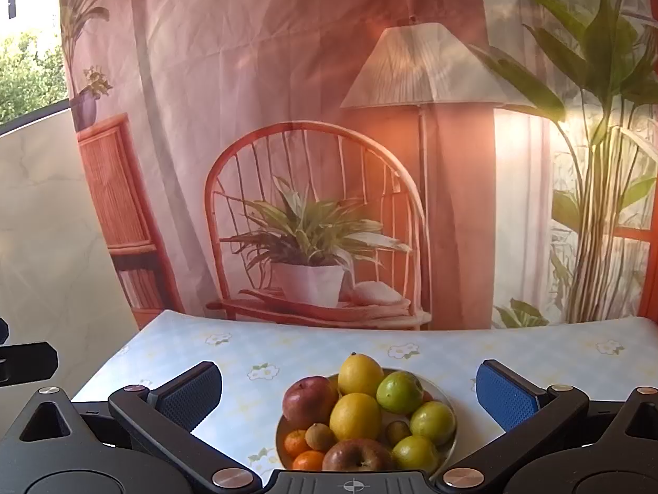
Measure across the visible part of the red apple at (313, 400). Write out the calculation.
Physical size ≈ 6.1 cm
Opposite edges: (283, 409), (337, 394)
Size in pixels = √((337 − 283)² + (409 − 394)²) = 56 px
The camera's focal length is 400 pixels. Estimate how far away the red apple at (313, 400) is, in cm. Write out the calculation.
Depth = focal length × physical size / size in pixels = 400 × 6.1 / 56 = 43.6 cm
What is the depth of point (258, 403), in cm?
48.2
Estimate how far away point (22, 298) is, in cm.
82.0
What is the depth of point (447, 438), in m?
0.36
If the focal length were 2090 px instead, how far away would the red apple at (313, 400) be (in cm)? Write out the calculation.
Depth = focal length × physical size / size in pixels = 2090 × 6.1 / 56 = 227.7 cm
